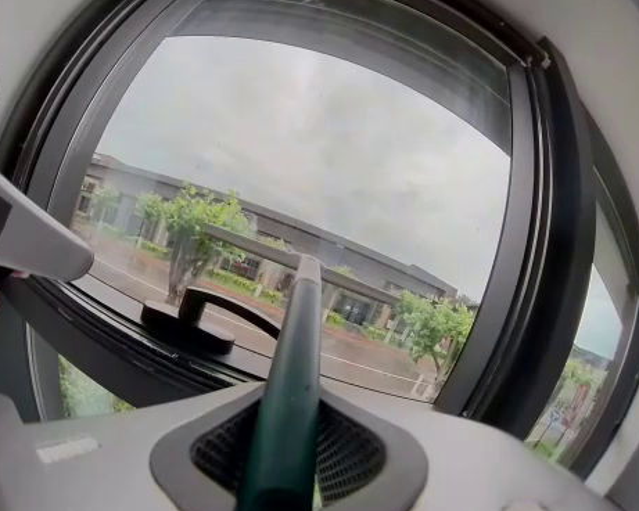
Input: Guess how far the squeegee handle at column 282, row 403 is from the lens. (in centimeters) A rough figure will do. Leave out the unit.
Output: 7
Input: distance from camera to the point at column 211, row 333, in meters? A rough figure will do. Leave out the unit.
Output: 0.20
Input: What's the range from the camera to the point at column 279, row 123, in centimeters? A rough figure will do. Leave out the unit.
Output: 32
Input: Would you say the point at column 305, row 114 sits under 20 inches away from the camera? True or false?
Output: True.
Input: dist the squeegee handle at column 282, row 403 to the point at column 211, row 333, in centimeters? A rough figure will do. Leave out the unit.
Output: 17
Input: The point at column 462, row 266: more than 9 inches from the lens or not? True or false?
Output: True.
